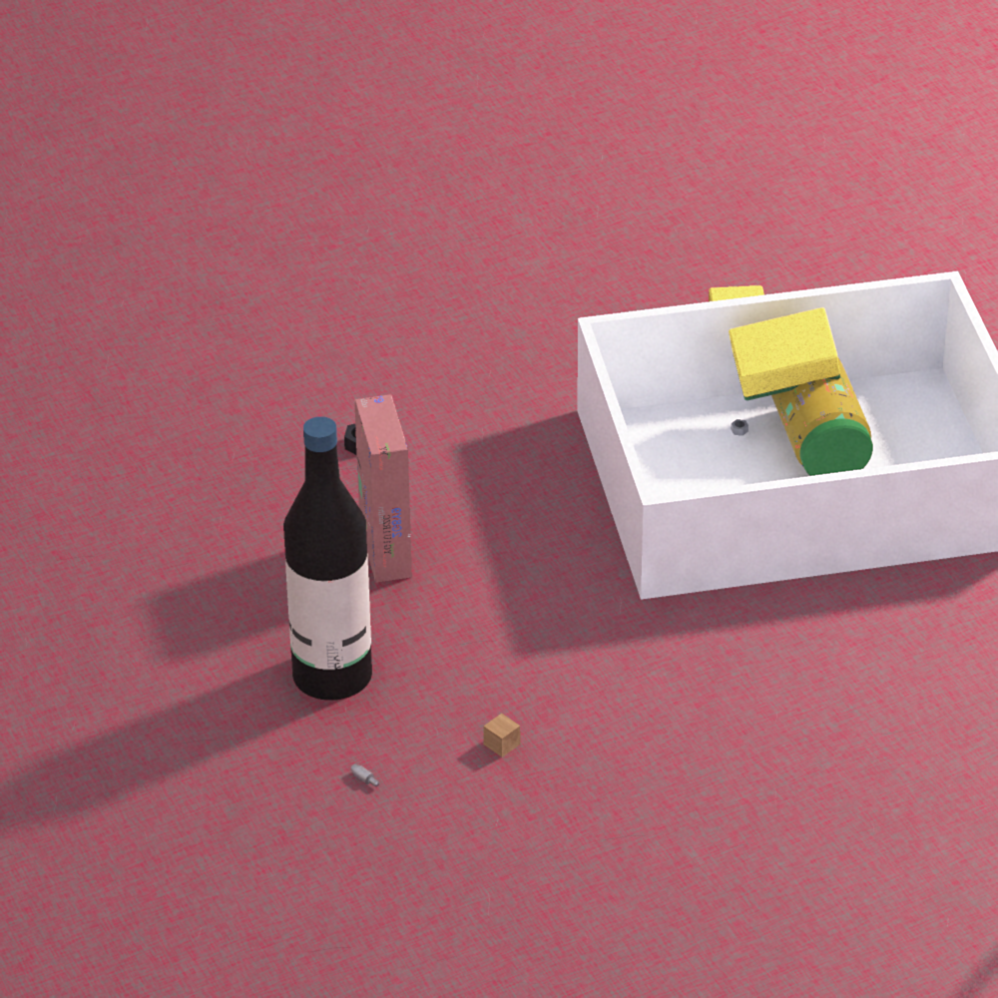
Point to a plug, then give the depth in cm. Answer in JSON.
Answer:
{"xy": [364, 774], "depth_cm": 325.3}

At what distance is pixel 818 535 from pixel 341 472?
1.643 feet

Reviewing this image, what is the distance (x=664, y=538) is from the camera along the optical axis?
3406 mm

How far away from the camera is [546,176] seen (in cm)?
400.1

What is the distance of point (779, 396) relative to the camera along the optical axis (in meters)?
3.60

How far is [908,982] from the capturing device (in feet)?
10.06

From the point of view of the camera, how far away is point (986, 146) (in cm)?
404.0

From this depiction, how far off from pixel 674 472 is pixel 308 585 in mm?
500

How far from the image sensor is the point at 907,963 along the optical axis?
308.5 centimetres

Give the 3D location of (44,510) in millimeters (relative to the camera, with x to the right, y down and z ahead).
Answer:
(-457, 12, 3560)

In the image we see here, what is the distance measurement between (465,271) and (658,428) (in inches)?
13.46

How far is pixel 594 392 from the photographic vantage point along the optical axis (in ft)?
11.68

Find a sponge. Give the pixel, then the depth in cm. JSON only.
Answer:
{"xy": [783, 353], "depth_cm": 356.6}

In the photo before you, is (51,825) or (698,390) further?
(698,390)

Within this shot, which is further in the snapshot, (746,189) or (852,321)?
(746,189)

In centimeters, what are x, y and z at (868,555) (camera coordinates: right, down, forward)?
(36.2, 5.5, 347.2)

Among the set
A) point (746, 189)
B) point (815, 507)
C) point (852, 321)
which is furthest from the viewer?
point (746, 189)

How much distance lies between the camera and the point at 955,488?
3437 millimetres

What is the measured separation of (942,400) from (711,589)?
386 millimetres
